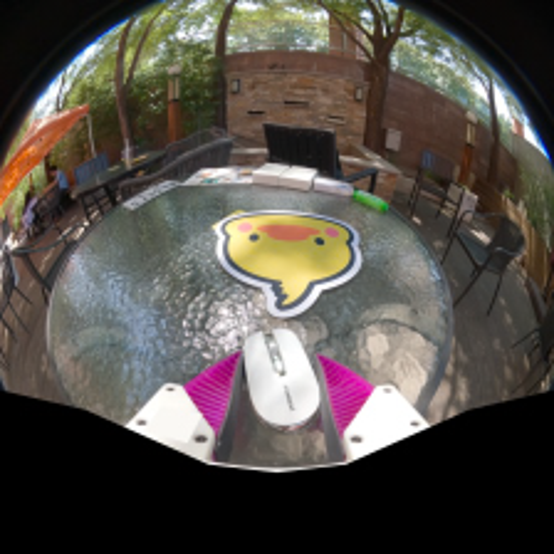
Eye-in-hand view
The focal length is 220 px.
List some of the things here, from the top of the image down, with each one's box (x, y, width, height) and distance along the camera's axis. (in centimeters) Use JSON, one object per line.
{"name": "black patio chair", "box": [262, 124, 116, 69], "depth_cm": 90.0}
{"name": "black patio chair", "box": [119, 138, 113, 62], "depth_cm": 79.4}
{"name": "black patio chair", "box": [408, 151, 54, 67], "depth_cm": 273.2}
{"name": "white box", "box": [252, 163, 37, 22], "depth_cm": 50.8}
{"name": "white box", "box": [279, 166, 38, 24], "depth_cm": 50.4}
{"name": "white box", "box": [314, 176, 40, 19], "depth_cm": 50.4}
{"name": "dark outdoor table", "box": [47, 185, 406, 282], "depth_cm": 23.4}
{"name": "green bottle", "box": [354, 190, 34, 23], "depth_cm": 46.2}
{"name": "yellow duck mouse pad", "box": [215, 210, 146, 109], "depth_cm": 30.9}

